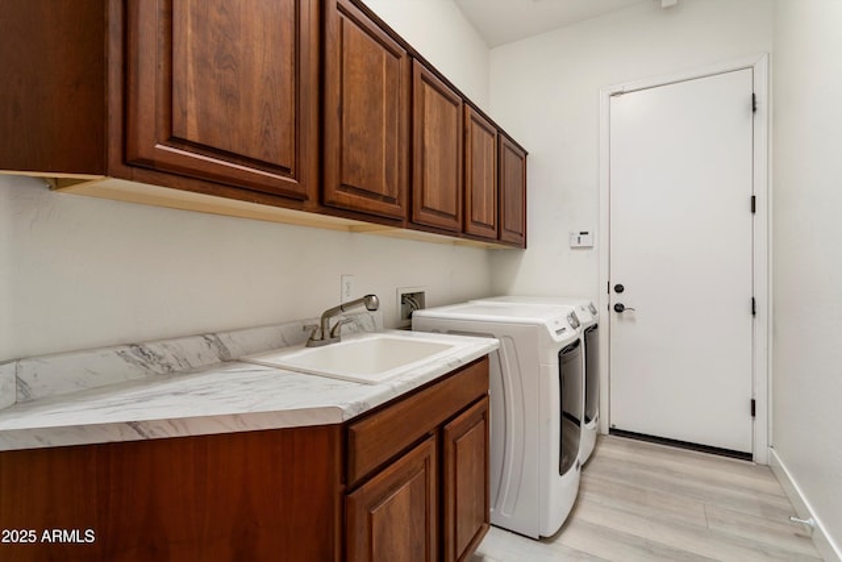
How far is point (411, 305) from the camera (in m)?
2.11
